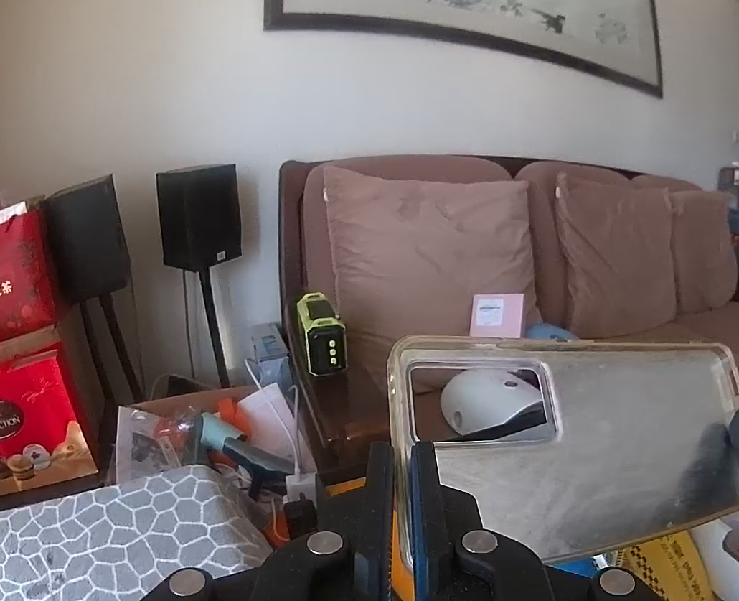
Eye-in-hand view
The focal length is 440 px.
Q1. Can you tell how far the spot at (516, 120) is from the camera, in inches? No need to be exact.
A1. Its depth is about 53 in.

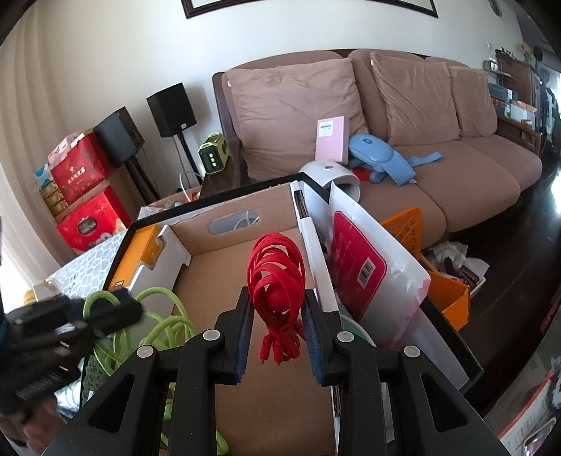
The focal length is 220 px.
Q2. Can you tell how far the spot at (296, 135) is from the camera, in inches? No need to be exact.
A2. Its depth is about 31 in.

